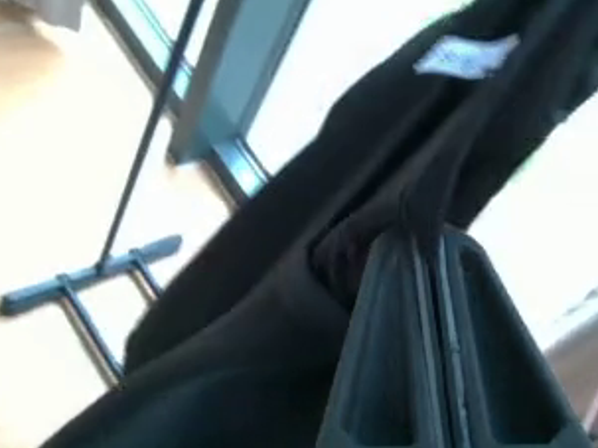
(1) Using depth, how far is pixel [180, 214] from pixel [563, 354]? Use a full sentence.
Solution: distance from pixel [180, 214] to pixel [563, 354] is roughly 0.95 meters
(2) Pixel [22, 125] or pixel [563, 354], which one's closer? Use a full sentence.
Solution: Of pixel [563, 354] and pixel [22, 125], the lower depth value goes to pixel [563, 354].
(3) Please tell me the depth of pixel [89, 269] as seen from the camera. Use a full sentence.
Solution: By my estimate, pixel [89, 269] is 1.34 meters from the camera.
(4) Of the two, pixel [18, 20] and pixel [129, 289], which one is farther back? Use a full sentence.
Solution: Of pixel [18, 20] and pixel [129, 289], the one sitting further away is pixel [18, 20].
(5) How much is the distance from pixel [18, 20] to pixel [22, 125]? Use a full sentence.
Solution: The direct distance between pixel [18, 20] and pixel [22, 125] works out to 0.37 meters.
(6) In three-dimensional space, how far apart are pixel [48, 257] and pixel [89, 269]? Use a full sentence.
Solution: Taking depth into account, pixel [48, 257] and pixel [89, 269] are 0.08 meters apart.
